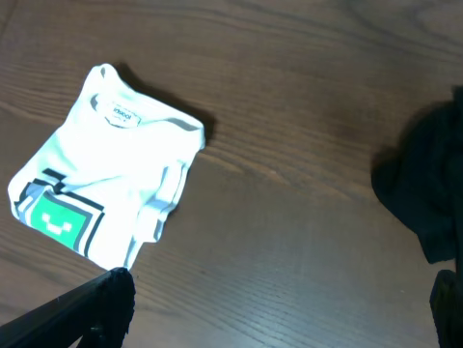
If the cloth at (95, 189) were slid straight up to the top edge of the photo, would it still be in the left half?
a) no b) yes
b) yes
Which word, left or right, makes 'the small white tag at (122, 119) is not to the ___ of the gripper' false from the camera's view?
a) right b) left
b) left
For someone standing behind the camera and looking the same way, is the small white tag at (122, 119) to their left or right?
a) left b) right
a) left
